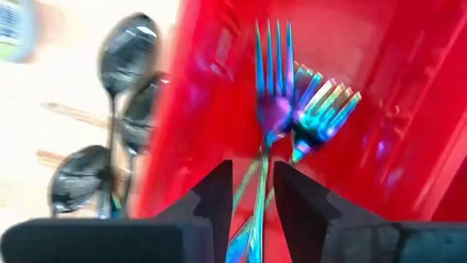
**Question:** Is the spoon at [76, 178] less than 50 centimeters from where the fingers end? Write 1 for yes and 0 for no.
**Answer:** 1

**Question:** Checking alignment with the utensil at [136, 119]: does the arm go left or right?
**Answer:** Left.

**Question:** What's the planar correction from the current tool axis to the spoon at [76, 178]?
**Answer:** Left by 6.3 inches, down by 2.7 inches.

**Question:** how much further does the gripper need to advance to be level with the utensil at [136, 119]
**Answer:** ~3.9 inches.

